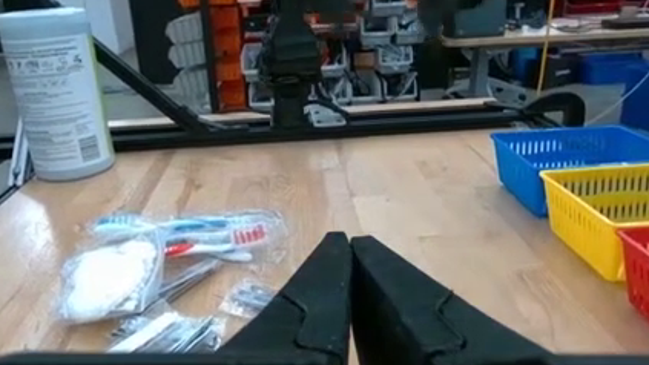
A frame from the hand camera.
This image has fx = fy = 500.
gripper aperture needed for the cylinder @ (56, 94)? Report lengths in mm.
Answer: 102 mm.
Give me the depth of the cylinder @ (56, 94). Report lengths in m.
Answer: 0.603 m.
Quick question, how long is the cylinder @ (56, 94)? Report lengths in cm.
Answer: 20.9 cm.
